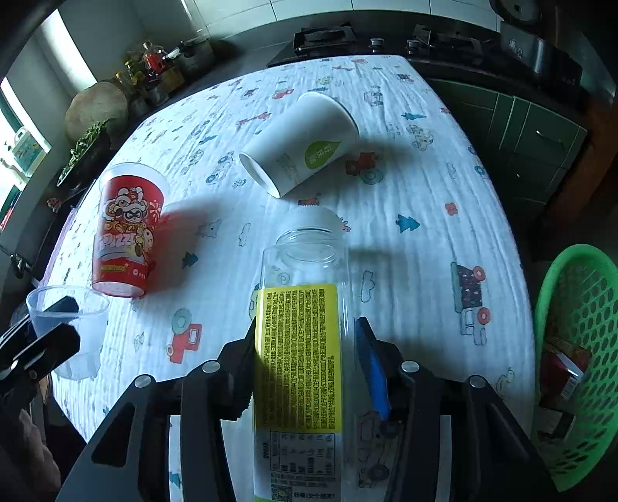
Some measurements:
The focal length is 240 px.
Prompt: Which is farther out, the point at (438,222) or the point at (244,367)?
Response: the point at (438,222)

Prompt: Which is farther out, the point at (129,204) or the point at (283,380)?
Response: the point at (129,204)

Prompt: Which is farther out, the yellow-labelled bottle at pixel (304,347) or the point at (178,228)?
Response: the point at (178,228)

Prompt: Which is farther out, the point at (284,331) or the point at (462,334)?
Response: the point at (462,334)

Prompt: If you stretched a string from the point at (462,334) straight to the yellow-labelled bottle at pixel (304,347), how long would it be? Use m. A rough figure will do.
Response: approx. 0.11 meters

